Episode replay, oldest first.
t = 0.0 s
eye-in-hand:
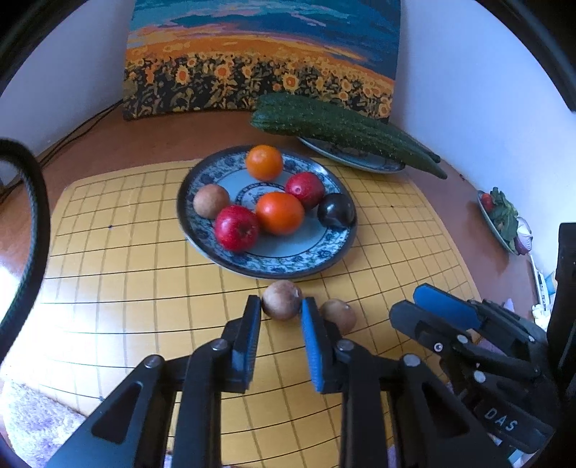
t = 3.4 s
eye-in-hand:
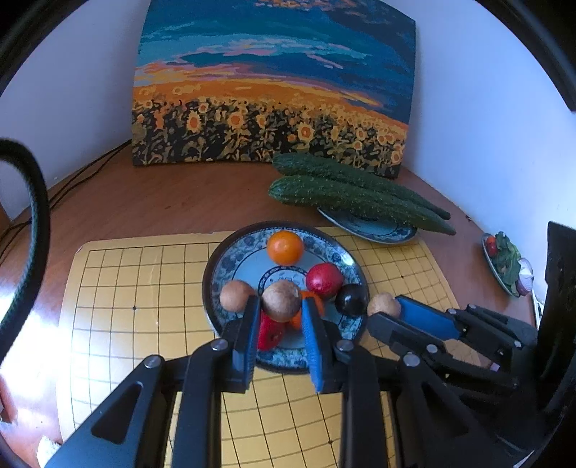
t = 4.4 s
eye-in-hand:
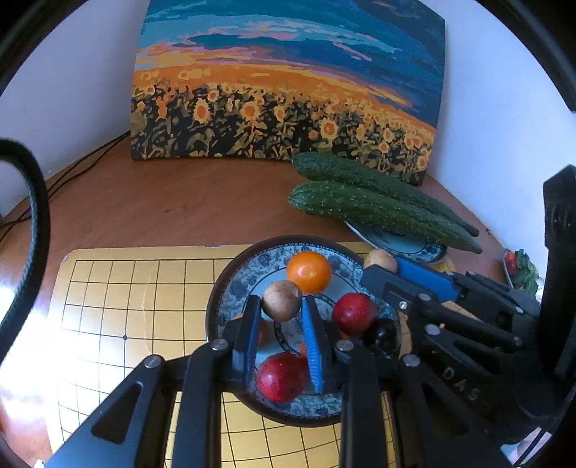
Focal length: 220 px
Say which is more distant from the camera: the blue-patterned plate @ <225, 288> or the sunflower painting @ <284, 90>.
sunflower painting
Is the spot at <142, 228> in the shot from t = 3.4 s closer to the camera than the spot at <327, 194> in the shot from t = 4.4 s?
No
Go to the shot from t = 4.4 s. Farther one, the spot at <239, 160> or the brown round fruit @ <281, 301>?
spot at <239, 160>
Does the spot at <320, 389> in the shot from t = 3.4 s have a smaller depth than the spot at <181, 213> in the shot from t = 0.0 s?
Yes
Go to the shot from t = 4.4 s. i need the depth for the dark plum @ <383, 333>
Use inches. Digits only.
5
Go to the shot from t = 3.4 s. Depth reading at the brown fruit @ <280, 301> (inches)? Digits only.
5
